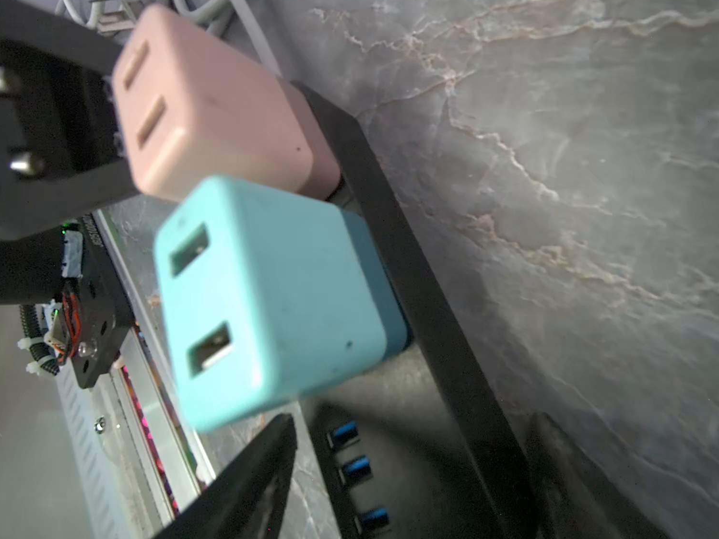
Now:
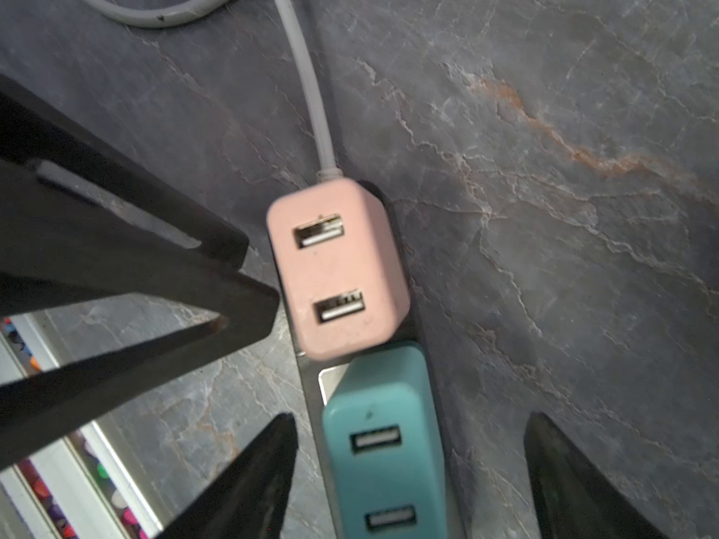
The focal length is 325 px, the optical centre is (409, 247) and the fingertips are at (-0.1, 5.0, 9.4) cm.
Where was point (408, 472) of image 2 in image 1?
[215, 285]
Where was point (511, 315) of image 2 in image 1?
[507, 187]
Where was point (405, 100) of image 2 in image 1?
[350, 17]
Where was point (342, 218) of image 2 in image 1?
[149, 42]
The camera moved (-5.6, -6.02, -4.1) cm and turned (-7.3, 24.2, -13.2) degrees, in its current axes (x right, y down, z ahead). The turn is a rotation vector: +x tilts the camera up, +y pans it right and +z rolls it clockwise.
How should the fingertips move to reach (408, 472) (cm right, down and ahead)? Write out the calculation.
In image 1: (215, 285)
Lens distortion: small
With the camera's turn undone = (215, 285) rotated by (7.3, -24.2, 13.2) degrees = (-56, 162)
Disparity in x = -56 − 408 = -464 px
Pixels from centre = -56 − 409 = -465 px
Depth = (focal length × move right − pixels from centre × move ahead) ÷ disparity = (325 × (-5.6) − (-465) × (-4.1)) ÷ (-464) = (-1820 − 1906.5) ÷ (-464) = -3726.5 ÷ (-464) = 8.0 cm
Right of the camera ≈ 0.0 cm
Down from the camera ≈ 5.2 cm
Offset = (right, down, depth) − fingertips = (0.0, 5.2, 8.0) − (-0.1, 5.0, 9.4) = (0.1, 0.2, -1.4) cm
If I closed now, would that point be between the fingertips? yes
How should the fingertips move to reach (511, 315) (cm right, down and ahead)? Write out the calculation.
In image 1: (507, 187)
Lens distortion: small
With the camera's turn undone = (507, 187) rotated by (7.3, -24.2, 13.2) degrees = (384, 155)
Disparity in y = 155 − 315 = -160 px
Pixels from centre = 155 − 247 = -92 px
Depth = (focal length × move down − pixels from centre × move ahead) ÷ disparity = (325 × (-6.02) − (-92) × (-4.1)) ÷ (-160) = (-1956.5 − 377.2) ÷ (-160) = -2333.7 ÷ (-160) = 14.6 cm
Right of the camera ≈ 4.6 cm
Down from the camera ≈ 2.9 cm
Offset = (right, down, depth) − fingertips = (4.6, 2.9, 14.6) − (-0.1, 5.0, 9.4) = (4.7, -2.1, 5.2) cm
If I closed now, would that point be between the fingertips? no
